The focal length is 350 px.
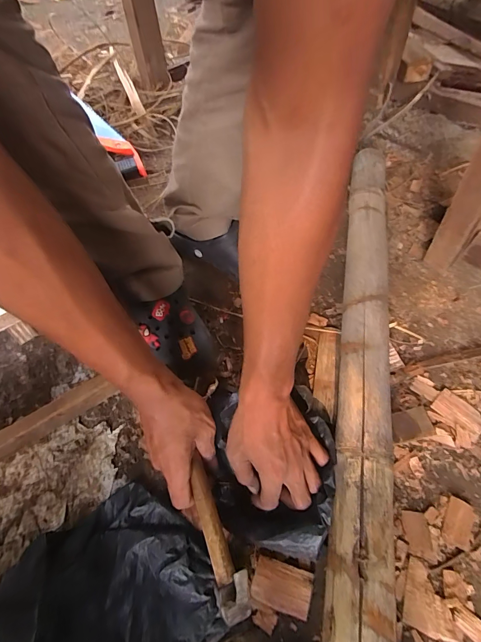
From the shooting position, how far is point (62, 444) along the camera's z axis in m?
0.444

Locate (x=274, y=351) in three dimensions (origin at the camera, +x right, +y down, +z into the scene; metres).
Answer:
(0.030, 0.027, 0.307)

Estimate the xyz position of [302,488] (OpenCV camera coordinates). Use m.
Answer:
(0.065, 0.176, 0.364)

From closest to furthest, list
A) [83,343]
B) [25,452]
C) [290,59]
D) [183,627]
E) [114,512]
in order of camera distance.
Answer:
[290,59]
[83,343]
[183,627]
[114,512]
[25,452]

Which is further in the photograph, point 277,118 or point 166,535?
point 166,535

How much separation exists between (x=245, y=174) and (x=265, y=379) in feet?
0.597

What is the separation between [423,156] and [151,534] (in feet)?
2.884

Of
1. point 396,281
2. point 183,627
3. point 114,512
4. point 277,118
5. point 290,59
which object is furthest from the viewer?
point 396,281

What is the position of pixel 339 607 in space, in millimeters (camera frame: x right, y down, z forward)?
(86, 247, 299)

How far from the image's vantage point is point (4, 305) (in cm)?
23.2

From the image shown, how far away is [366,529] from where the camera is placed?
12.73 inches

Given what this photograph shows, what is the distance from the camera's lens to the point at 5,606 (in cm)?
28.1

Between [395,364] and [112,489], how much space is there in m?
0.394

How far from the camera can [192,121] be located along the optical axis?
396mm

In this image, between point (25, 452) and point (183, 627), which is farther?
point (25, 452)

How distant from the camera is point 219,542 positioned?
12.91 inches

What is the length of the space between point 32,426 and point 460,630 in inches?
19.23

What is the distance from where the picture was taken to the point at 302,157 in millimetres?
205

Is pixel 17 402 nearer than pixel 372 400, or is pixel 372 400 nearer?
pixel 372 400

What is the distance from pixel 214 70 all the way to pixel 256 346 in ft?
0.864

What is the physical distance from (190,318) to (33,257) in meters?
0.262

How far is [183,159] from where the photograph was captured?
443 mm

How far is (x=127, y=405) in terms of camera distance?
46.8 centimetres
